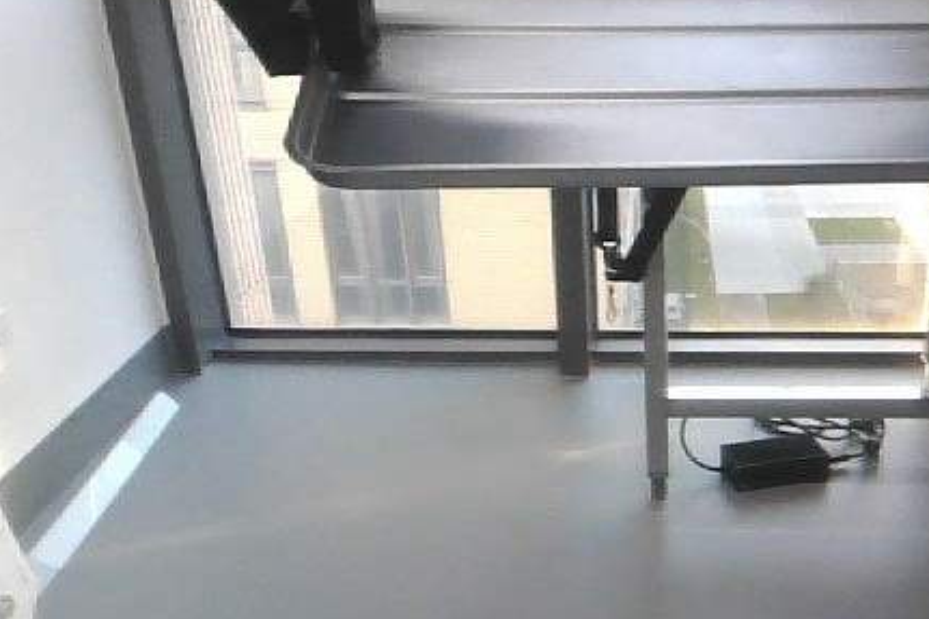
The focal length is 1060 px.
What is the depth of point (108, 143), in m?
2.07
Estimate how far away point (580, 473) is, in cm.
191.3
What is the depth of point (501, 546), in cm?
171.5
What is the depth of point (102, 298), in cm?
203.4
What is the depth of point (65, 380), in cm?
189.2
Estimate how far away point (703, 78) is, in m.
0.36
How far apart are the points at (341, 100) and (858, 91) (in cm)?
17.2
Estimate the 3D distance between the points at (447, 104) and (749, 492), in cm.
153.9
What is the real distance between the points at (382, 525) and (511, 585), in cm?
29.2
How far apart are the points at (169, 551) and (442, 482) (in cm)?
45.4
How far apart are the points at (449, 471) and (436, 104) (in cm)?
158.7
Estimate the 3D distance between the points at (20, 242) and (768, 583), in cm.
134.1
